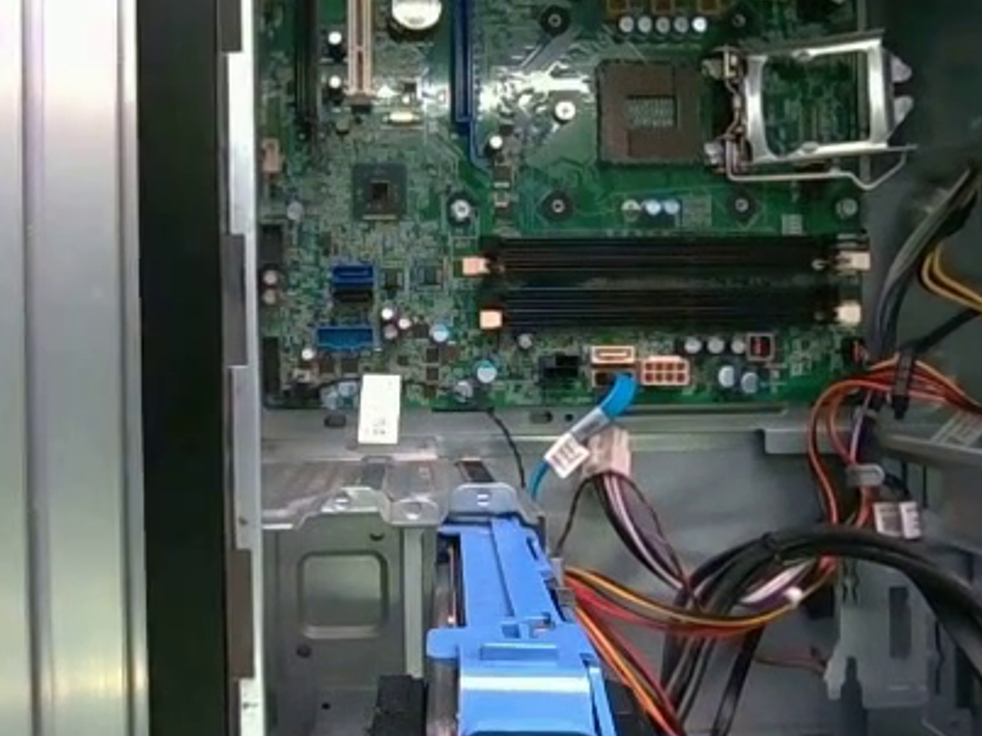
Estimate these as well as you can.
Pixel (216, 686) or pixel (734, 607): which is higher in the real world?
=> pixel (216, 686)
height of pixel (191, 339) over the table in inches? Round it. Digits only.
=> 7
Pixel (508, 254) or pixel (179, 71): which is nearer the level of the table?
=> pixel (508, 254)
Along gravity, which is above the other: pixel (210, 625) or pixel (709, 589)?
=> pixel (210, 625)
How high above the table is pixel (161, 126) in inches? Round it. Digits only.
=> 7
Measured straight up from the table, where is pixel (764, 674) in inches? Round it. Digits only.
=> 0
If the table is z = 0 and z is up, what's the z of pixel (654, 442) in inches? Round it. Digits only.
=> 0
